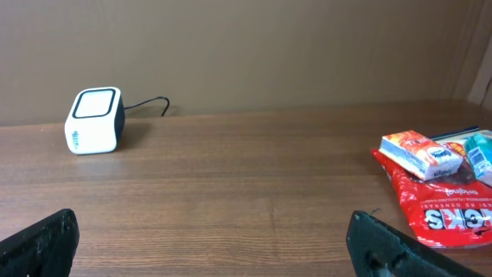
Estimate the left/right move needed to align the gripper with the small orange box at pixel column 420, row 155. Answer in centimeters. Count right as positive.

25.6

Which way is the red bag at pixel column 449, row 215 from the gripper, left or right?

right

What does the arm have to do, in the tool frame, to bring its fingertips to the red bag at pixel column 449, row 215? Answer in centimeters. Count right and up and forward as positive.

24.9, -14.2, 15.6

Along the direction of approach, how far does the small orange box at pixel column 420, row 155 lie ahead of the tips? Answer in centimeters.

22.6

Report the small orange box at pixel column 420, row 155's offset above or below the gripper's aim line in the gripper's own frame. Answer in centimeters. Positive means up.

-11.2

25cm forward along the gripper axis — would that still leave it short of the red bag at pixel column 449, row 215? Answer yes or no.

No

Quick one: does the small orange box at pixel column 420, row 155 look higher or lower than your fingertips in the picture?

Higher

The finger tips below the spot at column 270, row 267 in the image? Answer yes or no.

No

